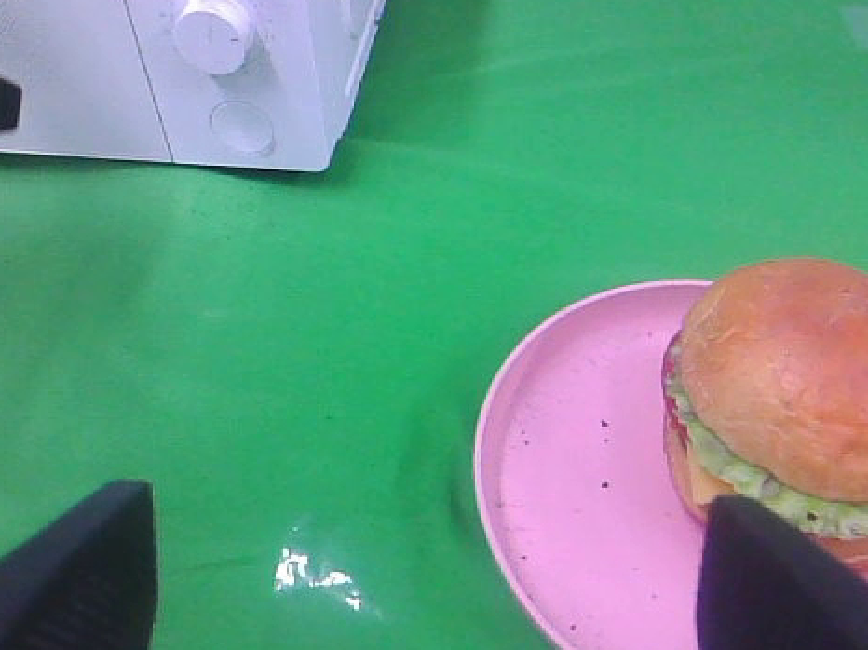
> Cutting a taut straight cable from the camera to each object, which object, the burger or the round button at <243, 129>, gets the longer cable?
The round button
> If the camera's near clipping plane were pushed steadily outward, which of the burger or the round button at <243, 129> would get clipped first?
The burger
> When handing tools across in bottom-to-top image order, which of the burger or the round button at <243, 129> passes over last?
The round button
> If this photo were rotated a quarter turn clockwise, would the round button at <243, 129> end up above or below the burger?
Above
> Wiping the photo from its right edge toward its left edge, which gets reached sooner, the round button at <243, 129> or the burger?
The burger
